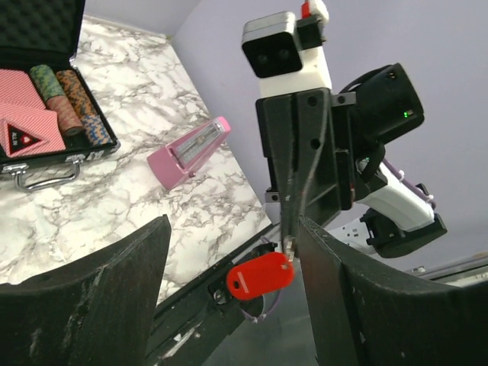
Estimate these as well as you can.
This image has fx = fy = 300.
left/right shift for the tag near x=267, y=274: 0.8 in right
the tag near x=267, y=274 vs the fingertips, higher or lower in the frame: lower
